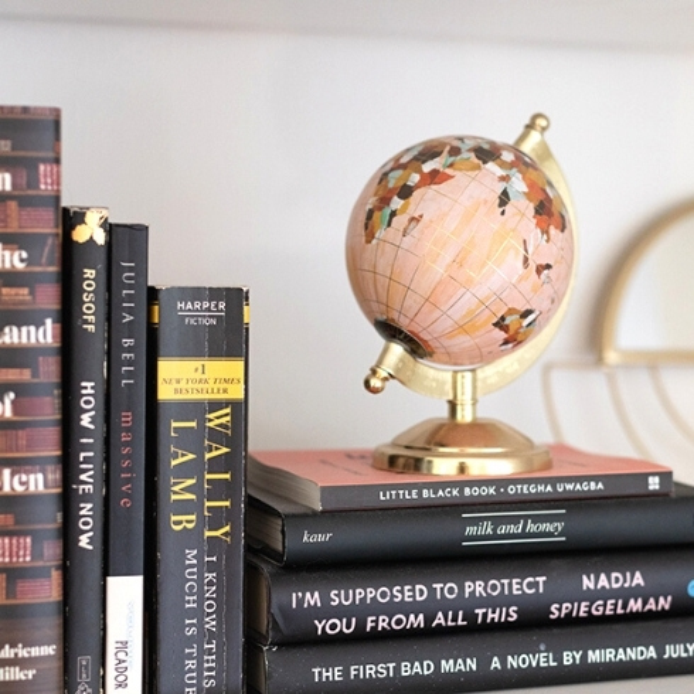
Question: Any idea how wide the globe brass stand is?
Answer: 10.4 centimetres

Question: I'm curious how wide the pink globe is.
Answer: 11.8 centimetres

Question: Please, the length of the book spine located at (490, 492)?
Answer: 17.7 centimetres

